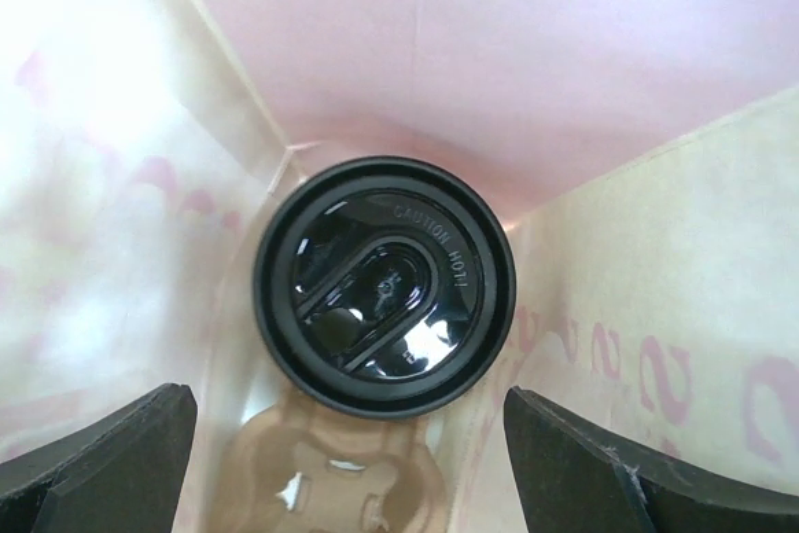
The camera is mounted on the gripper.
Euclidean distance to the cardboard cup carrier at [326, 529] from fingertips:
124mm
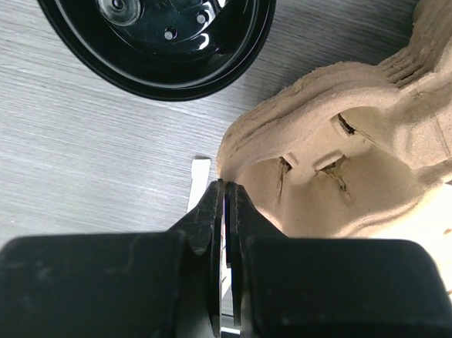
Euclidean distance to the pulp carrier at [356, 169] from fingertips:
78mm
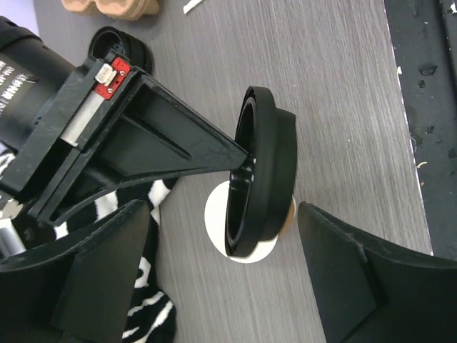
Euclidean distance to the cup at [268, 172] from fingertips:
51mm
